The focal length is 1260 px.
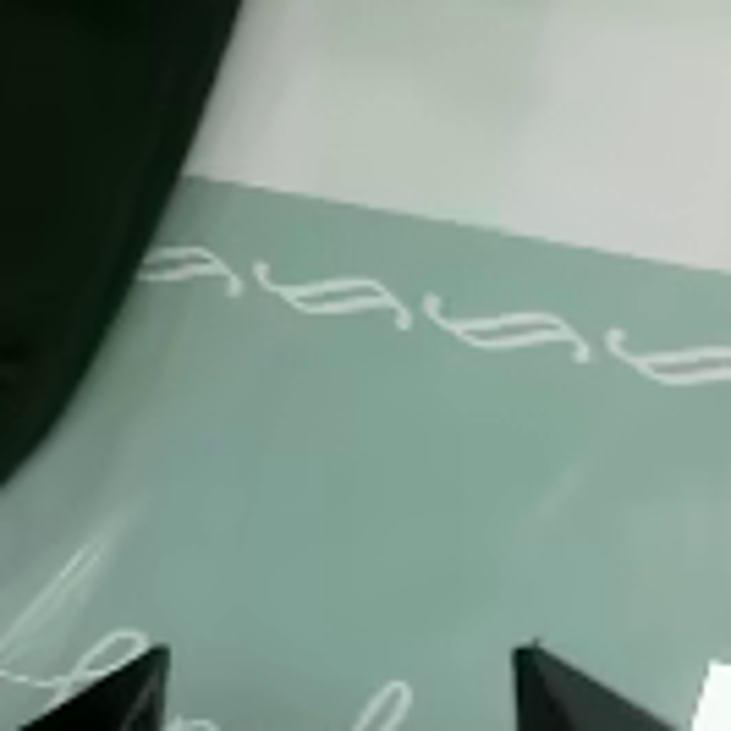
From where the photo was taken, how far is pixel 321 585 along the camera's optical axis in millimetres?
301

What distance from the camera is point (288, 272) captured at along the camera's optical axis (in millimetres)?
272

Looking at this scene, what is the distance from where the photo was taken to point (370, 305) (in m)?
0.271

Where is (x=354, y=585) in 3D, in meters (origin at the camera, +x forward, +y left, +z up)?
(0.299, 0.003, -0.053)

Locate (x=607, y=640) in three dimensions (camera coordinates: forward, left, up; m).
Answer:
(0.290, -0.056, -0.064)

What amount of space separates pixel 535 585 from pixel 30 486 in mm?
125

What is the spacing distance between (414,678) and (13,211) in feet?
0.475

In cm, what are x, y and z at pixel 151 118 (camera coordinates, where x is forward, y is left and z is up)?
(26.3, 4.5, 5.1)

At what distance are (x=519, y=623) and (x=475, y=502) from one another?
0.033 metres

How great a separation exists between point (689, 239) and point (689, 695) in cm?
11.0

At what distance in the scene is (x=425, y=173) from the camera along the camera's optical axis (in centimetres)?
25.7

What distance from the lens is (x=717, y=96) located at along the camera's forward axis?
239 millimetres

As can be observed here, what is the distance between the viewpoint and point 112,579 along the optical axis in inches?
12.32

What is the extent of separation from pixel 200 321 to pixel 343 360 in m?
0.033

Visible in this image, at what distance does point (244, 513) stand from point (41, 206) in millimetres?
85

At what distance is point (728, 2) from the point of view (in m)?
0.232

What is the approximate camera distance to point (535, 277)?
261 mm

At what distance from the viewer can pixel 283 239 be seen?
0.882ft
